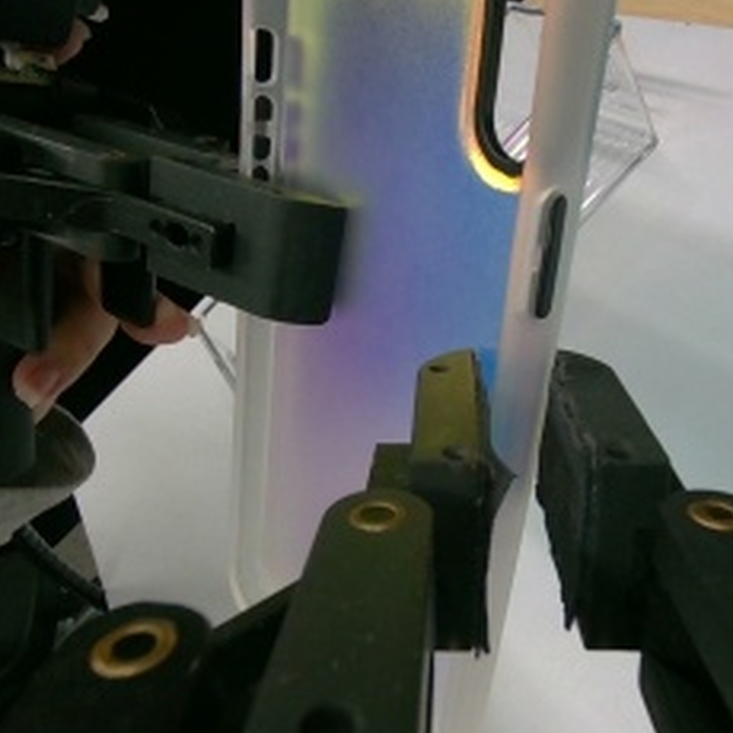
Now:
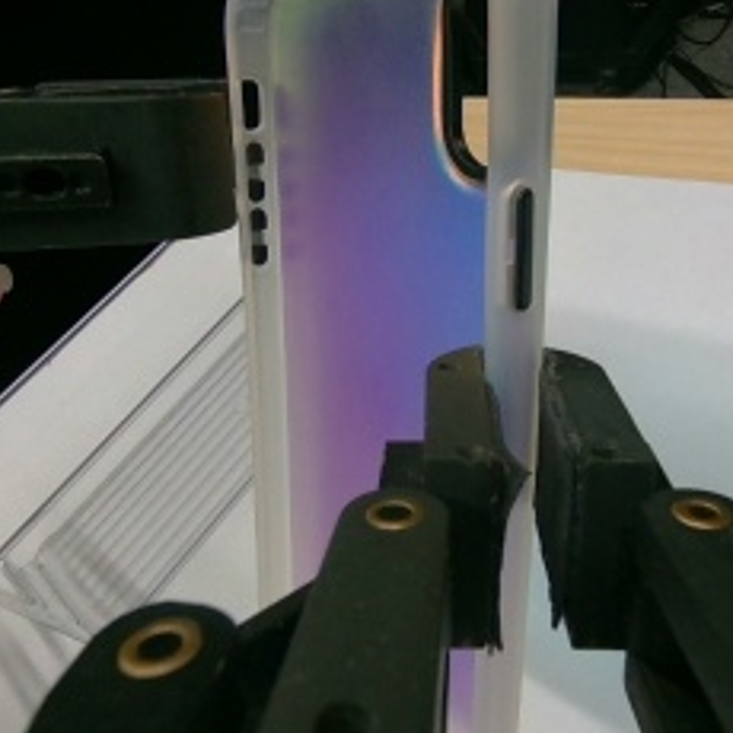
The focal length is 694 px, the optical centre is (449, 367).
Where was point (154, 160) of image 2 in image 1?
moved
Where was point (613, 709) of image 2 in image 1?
out of view
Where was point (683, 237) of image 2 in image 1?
out of view
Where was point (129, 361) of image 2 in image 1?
hidden
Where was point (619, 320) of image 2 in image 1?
out of view
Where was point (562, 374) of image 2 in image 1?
on the gripper
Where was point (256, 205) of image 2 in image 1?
moved
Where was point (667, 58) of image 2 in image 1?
out of view
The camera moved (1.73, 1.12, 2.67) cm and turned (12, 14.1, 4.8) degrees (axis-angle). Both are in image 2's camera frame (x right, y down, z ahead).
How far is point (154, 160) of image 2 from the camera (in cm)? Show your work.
In image 1: it moved, so can't triangulate
Estimated depth ~ 12.4 cm
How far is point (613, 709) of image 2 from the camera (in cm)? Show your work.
In image 1: out of view, so can't triangulate
Estimated depth ~ 21.0 cm
